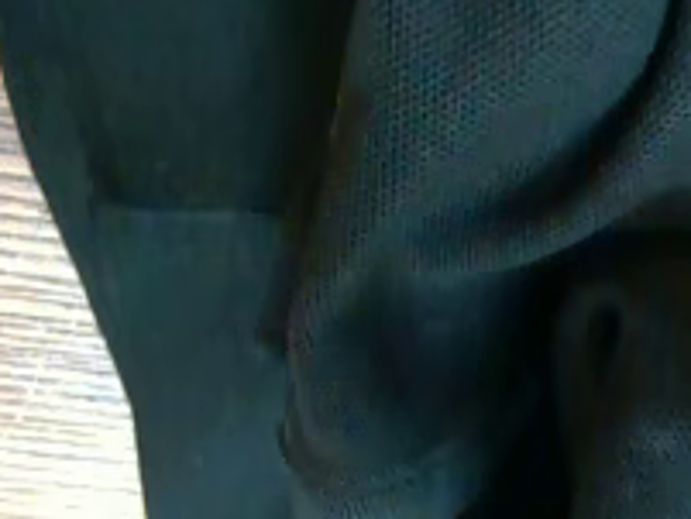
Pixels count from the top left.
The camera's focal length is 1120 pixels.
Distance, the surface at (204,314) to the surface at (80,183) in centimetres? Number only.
2.7
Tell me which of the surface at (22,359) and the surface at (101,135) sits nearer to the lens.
surface at (101,135)
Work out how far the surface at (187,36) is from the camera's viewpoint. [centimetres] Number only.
16.2
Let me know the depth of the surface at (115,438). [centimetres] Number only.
21.0
